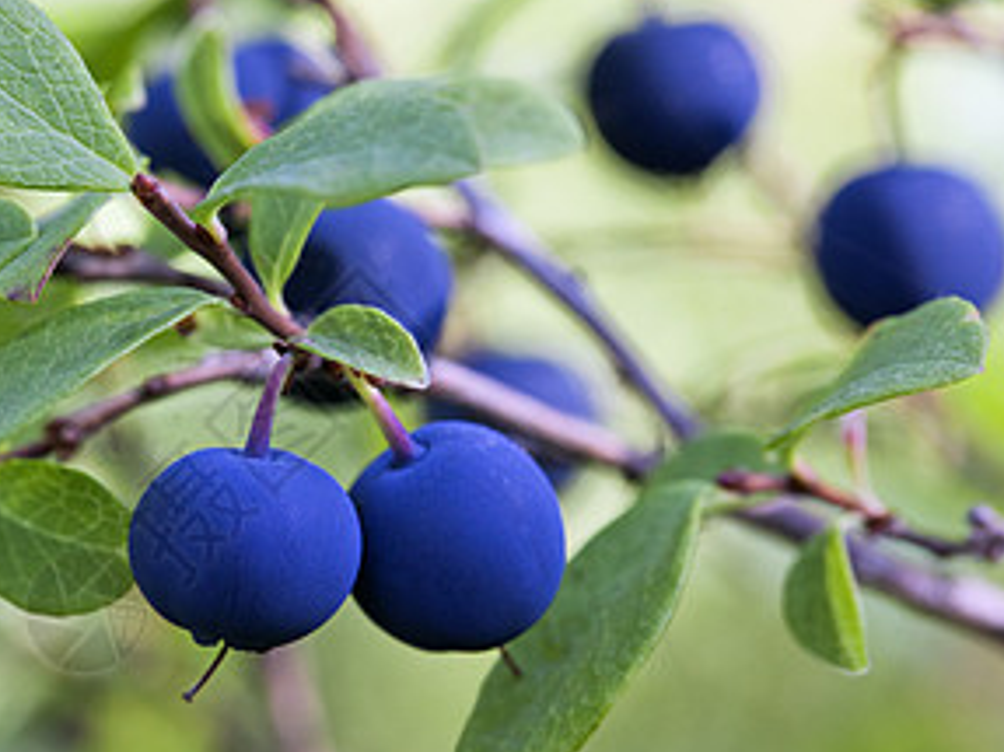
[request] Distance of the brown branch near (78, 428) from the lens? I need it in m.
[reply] About 0.14 m.
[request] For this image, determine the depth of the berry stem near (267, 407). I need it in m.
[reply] About 0.13 m.
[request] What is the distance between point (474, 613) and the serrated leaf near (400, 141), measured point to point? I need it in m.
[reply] About 0.02 m.
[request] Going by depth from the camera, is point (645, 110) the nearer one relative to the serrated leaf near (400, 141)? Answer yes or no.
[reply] No.
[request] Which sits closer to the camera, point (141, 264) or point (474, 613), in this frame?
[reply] Point (474, 613).
